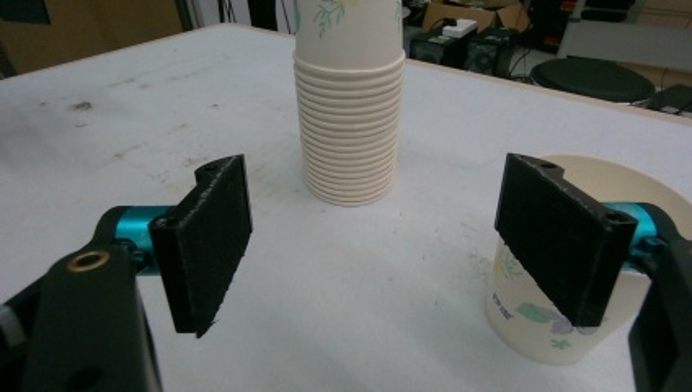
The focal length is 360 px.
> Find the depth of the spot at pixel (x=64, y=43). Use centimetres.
approximately 155.6 cm
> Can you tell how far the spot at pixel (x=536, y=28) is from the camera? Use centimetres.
approximately 252.3 cm
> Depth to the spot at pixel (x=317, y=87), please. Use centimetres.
approximately 21.2 cm
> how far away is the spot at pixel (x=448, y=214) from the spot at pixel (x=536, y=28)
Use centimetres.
approximately 287.8 cm
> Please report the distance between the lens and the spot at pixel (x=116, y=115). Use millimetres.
approximately 391 mm
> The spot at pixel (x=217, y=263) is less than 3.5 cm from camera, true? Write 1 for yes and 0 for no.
0
